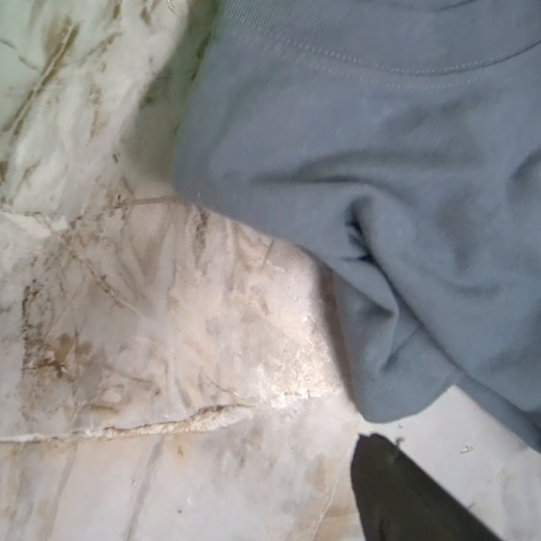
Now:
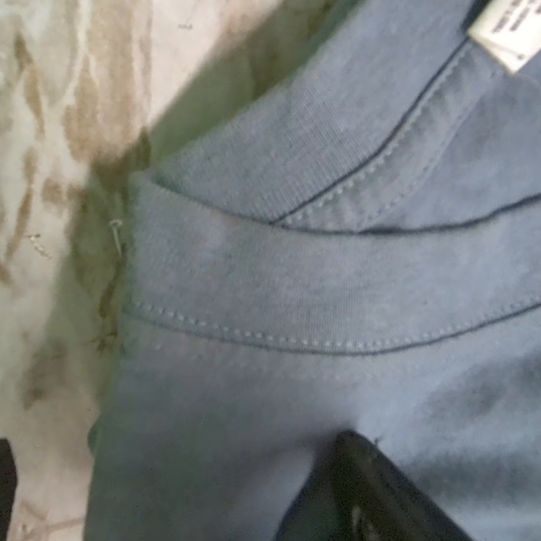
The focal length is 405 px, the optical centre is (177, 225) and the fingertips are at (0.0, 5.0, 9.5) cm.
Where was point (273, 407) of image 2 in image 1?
[292, 80]
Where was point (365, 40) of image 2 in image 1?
out of view
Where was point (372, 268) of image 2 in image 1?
[353, 17]
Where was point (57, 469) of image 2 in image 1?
[149, 159]
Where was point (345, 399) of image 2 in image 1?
[335, 85]
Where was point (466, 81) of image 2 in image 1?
out of view
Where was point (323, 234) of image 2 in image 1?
out of view
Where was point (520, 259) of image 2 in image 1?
[440, 41]
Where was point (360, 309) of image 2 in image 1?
[346, 38]
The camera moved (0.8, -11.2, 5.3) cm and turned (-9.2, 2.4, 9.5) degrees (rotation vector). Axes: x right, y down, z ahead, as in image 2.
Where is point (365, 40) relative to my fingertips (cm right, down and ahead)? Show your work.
Same point in image 1: out of view, so can't triangulate
Estimated depth ~ 8.0 cm
Right of the camera ~ 3.7 cm
Down from the camera ~ -3.4 cm
From the fingertips = (right, down, depth) - fingertips = (3.7, -3.4, 8.0) - (0.0, 5.0, 9.5) = (3.7, -8.4, -1.5) cm
Between the fingers? no
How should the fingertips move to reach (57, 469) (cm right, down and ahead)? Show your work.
Same point in image 1: (149, 159)
Lens distortion: small
Corrected for the turn = (149, 159) rotated by (9.2, -2.4, -9.5) degrees = (114, 97)
Shift in y = 97 - 469 = -372 px
Pixels from centre = 97 - 225 = -128 px
Depth = (focal length * move down - pixels from centre * move ahead) / shift = (405 * (-11.2) - (-128) * 5.3) / (-372) = (-4536 - (-678.4)) / (-372) = -3857.6 / (-372) = 10.4 cm
Right of the camera ~ -3.1 cm
Down from the camera ~ 5.9 cm
From the fingertips = (right, down, depth) - fingertips = (-3.1, 5.9, 10.4) - (0.0, 5.0, 9.5) = (-3.1, 0.9, 0.9) cm
Between the fingers? maybe
